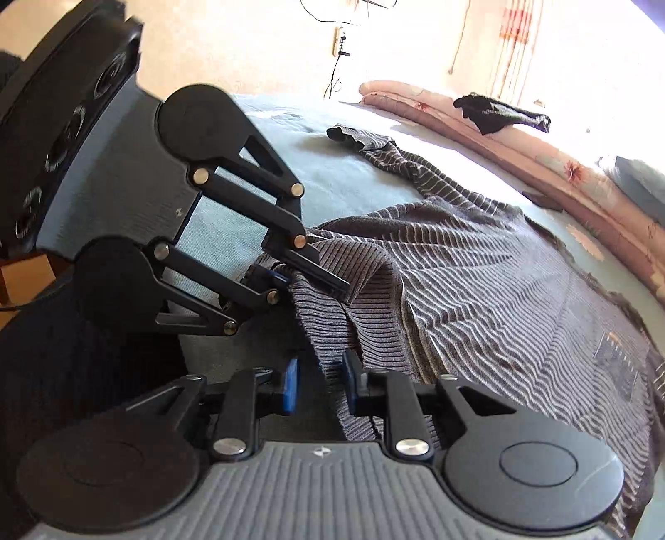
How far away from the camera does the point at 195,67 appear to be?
1.202 metres

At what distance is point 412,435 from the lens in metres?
0.061

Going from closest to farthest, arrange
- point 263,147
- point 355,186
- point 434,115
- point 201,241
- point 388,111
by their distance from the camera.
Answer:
point 263,147
point 201,241
point 355,186
point 434,115
point 388,111

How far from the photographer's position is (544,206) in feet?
2.219

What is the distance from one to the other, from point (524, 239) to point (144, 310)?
0.537m

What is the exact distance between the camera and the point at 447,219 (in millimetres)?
412

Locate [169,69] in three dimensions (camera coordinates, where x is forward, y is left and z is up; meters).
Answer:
(1.139, 0.765, 1.090)

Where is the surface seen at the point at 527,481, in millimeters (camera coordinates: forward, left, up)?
(40, -39, -37)

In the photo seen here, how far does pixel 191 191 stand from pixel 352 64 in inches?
78.86

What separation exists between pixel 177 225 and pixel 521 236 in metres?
0.515

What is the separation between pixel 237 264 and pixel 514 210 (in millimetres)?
512

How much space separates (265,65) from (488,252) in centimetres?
163.7

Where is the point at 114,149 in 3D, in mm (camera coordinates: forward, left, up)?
(98, 85, 57)

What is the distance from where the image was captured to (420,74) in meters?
1.879

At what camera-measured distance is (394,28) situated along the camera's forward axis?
1.503 m

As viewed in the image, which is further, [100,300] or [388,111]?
[388,111]

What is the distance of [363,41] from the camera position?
4.894 ft

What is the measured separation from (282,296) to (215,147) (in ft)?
0.282

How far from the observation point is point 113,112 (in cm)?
9.0

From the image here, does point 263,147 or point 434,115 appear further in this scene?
point 434,115

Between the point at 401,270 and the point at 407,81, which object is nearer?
the point at 401,270

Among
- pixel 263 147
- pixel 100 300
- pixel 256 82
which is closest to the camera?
pixel 100 300

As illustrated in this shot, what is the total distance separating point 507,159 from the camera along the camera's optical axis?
0.859m
